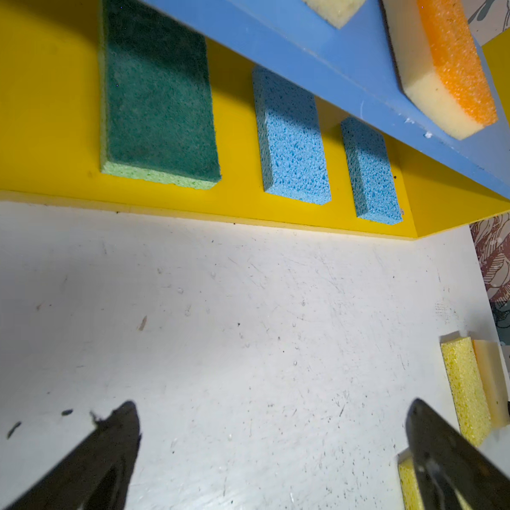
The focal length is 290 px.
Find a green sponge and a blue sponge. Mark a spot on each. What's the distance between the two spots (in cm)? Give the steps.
Green sponge: at (158, 139), depth ~ 17.6 cm
Blue sponge: at (291, 147), depth ~ 26.5 cm
Gap in the image plane ~ 9.1 cm
Depth gap = 26.5 - 17.6 = 8.9 cm
Total distance = sqrt(gap in the image plane**2 + depth gap**2) = sqrt(9.1**2 + 8.9**2) = 12.7 cm
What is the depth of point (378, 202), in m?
0.339
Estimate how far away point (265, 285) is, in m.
0.239
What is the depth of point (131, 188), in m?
0.177
